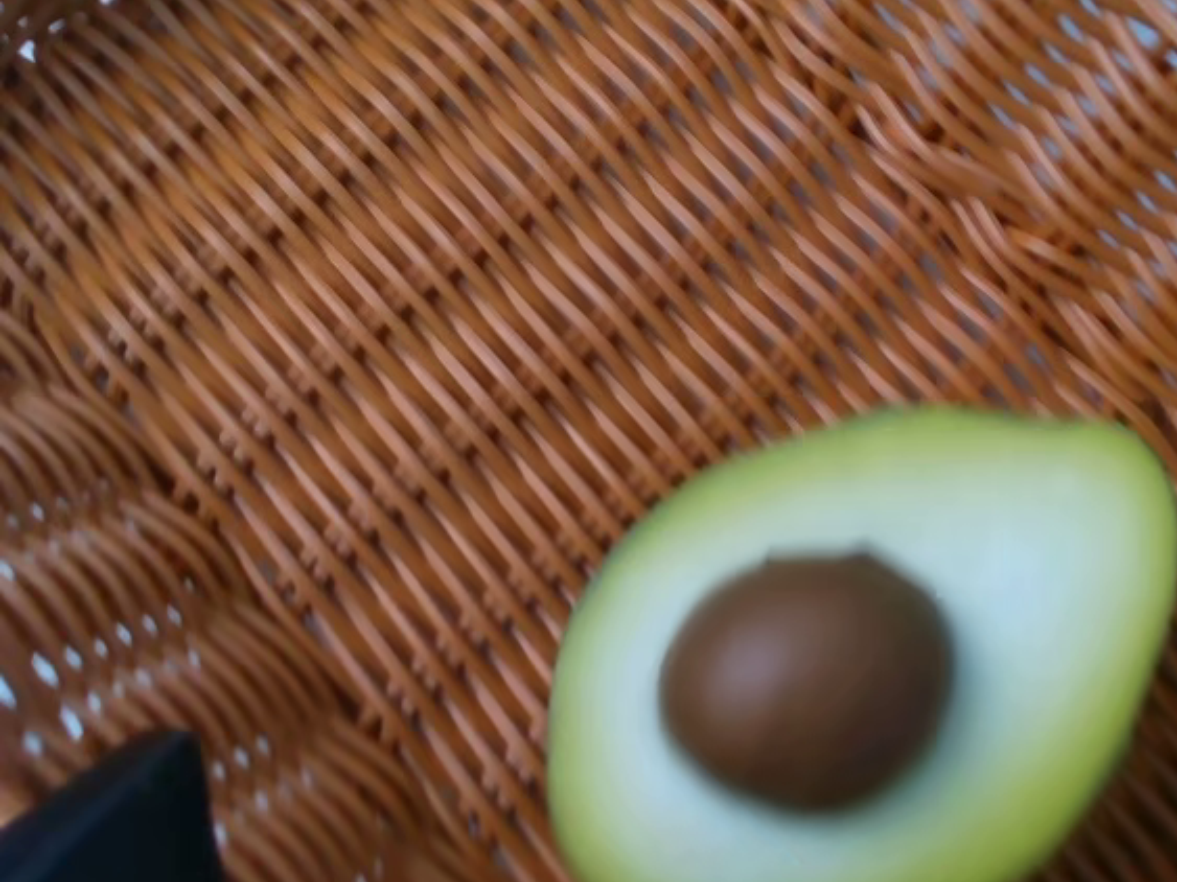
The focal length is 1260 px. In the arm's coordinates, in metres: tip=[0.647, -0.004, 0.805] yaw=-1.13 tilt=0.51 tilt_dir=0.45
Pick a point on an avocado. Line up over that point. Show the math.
Avocado: pixel (879, 661)
Spot straight below the gripper: (707, 723)
Offset right in the picture ≈ 0.021 m
Offset up in the picture ≈ 0.007 m
Picture right, in the arm's axes = (cos(yaw), sin(yaw)) = (cos(-1.13), sin(-1.13)) = (0.427, -0.904)
Picture up, in the arm's axes = (-sin(yaw), cos(yaw)) = (0.904, 0.427)
Move = offset right * picture right + offset up * picture up = 0.021 * (0.427, -0.904) + 0.007 * (0.904, 0.427) = (0.015, -0.016) m
Goal = tip + move = (0.647, -0.004) + (0.015, -0.016) = (0.662, -0.020) m
Length of the move = sqrt(0.015^2 + (-0.016)^2) = 0.022 m
Lined up already (within 0.02 m)? 0.022 >= 0.02, so no
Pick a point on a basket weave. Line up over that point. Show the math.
Basket weave: pixel (421, 243)
Spot straight below the gripper: (707, 723)
Offset right in the picture ≈ -0.046 m
Offset up in the picture ≈ 0.075 m
Picture right, in the arm's axes = (cos(yaw), sin(yaw)) = (cos(-1.13), sin(-1.13)) = (0.427, -0.904)
Picture up, in the arm's axes = (-sin(yaw), cos(yaw)) = (0.904, 0.427)
Move = offset right * picture right + offset up * picture up = -0.046 * (0.427, -0.904) + 0.075 * (0.904, 0.427) = (0.048, 0.074) m
Goal = tip + move = (0.647, -0.004) + (0.048, 0.074) = (0.695, 0.070) m
Length of the move = sqrt(0.048^2 + 0.074^2) = 0.088 m
Lined up already (within 0.02 m)? 0.088 >= 0.02, so no
